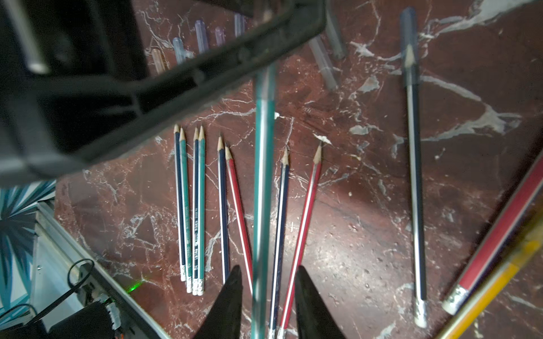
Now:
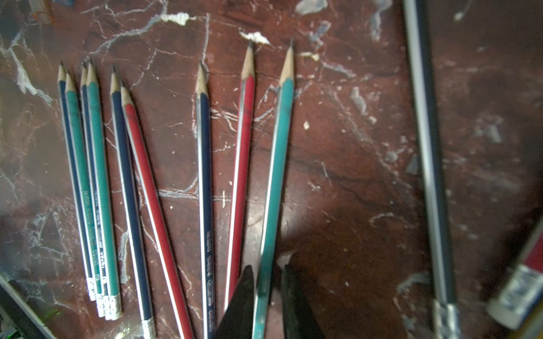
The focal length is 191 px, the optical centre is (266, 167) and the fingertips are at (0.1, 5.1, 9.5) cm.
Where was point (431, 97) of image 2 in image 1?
[420, 193]
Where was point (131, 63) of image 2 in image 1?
[232, 132]
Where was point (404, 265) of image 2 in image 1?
[401, 278]
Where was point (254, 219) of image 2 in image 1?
[311, 242]
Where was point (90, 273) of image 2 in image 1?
[183, 262]
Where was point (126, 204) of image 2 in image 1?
[221, 220]
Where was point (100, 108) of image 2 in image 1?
[204, 154]
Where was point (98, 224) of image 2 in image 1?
[195, 230]
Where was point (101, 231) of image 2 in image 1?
[198, 235]
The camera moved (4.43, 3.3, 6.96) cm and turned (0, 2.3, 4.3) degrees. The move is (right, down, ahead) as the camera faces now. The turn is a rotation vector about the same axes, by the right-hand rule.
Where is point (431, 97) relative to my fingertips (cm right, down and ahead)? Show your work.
In image 1: (420, 193)
Lens distortion: small, but non-square pixels can throw off triangulation
Depth ≈ 6.8 cm
Right of the camera ≈ 5.8 cm
Down from the camera ≈ -2.3 cm
From the fingertips = (right, down, depth) - fingertips = (5.8, -2.3, 6.8) - (0.1, 5.1, 9.5) = (5.7, -7.4, -2.7) cm
Would closing now pinch that exact spot? no
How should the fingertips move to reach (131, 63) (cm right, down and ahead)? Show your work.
In image 1: (232, 132)
Lens distortion: small
Corrected for the turn = (232, 132) rotated by (0, -2.3, -4.3) degrees = (221, 135)
Disparity in x = 221 - 131 = 90 px
Pixels from centre = 221 - 266 = -45 px
Depth = (focal length * move right - pixels from centre * move ahead) / disparity = (191 * 4.43 - (-45) * 6.96) / 90 = (846.13 - (-313.2)) / 90 = 1159.33 / 90 = 12.9 cm
Right of the camera ≈ -9.2 cm
Down from the camera ≈ -6.5 cm
From the fingertips = (right, down, depth) - fingertips = (-9.2, -6.5, 12.9) - (0.1, 5.1, 9.5) = (-9.3, -11.6, 3.4) cm
Would closing now pinch that exact spot? no
